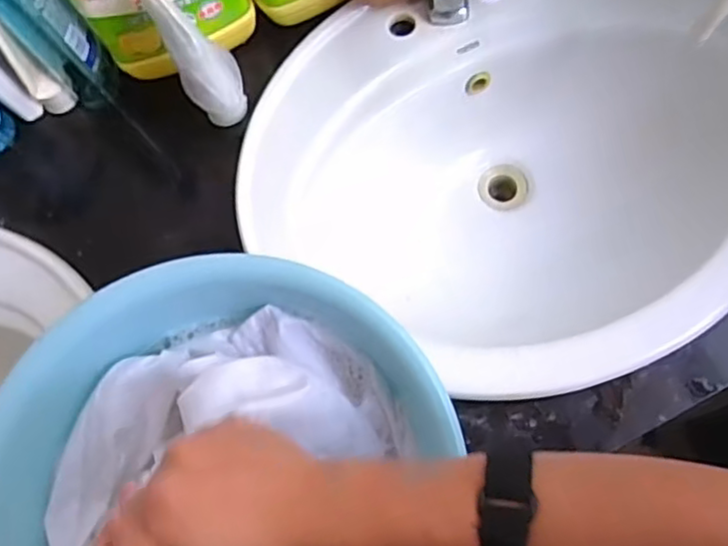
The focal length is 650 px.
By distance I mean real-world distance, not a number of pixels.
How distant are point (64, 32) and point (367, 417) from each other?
17.15 inches

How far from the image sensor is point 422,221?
0.762 m

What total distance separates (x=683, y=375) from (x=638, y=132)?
26.5cm

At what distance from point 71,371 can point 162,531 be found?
23.3 centimetres

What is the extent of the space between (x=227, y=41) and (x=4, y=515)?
0.456 m

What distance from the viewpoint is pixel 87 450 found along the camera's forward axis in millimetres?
509

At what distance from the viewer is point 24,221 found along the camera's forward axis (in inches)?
26.40

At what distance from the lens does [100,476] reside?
0.515 meters

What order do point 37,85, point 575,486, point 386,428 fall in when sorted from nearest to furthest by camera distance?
1. point 575,486
2. point 386,428
3. point 37,85

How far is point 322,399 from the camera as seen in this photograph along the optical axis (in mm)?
469

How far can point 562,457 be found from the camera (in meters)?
0.327

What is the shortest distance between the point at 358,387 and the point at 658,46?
0.450 meters

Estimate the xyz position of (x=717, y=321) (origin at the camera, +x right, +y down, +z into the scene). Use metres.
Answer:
(0.315, 0.044, 0.557)

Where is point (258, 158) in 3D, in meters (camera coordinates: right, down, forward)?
(-0.100, -0.111, 0.645)

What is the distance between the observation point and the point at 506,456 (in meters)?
0.543

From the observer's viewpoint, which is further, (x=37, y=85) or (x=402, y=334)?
(x=37, y=85)

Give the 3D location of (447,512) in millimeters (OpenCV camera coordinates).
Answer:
(42, 117, 318)

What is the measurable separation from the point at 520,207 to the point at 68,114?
1.673 ft

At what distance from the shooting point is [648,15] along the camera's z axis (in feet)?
2.072

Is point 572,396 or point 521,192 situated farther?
point 521,192

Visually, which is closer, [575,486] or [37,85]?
[575,486]

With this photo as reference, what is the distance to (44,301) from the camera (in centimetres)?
62.9

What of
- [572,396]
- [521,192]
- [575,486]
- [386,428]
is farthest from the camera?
[521,192]
